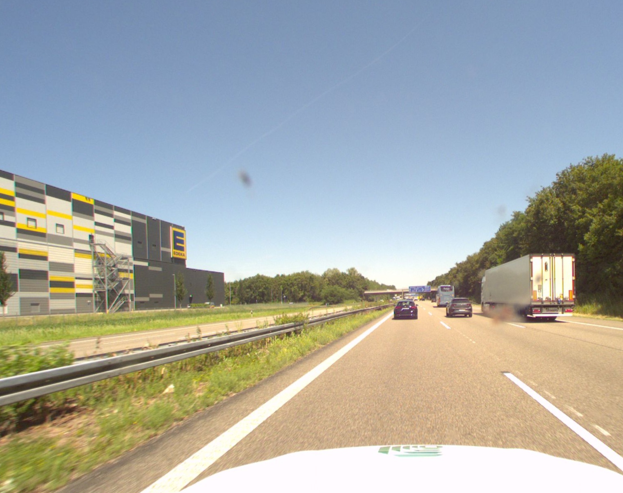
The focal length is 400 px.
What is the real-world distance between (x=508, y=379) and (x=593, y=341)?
7110mm

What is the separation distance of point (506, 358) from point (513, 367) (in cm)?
126

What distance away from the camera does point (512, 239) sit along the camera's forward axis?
5998 centimetres

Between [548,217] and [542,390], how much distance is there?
43.9m

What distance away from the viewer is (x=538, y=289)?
21804 millimetres

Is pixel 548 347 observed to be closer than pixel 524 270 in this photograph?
Yes

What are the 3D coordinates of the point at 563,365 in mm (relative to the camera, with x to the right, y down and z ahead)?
(5430, 2507, 7536)

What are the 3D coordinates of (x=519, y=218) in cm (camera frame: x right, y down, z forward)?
(3308, -491, 5955)

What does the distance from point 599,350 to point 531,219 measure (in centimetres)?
5174

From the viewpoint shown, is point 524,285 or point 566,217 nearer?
point 524,285

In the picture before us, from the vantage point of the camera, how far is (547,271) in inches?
772

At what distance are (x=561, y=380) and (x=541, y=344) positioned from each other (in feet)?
19.0

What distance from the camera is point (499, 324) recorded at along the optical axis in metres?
19.8

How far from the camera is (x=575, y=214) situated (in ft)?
125

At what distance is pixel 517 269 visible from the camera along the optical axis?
76.2 ft

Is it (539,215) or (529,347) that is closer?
(529,347)

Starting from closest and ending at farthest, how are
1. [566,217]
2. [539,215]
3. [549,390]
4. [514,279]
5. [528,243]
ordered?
1. [549,390]
2. [514,279]
3. [566,217]
4. [539,215]
5. [528,243]

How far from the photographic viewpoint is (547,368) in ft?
24.2

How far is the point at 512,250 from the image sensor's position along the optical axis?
5936cm

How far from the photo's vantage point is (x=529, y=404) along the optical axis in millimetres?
4997

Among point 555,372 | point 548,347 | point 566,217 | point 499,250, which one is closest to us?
point 555,372

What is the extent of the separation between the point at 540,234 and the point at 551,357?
44.5 m

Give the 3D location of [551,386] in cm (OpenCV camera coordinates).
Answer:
(394, 227, 577)
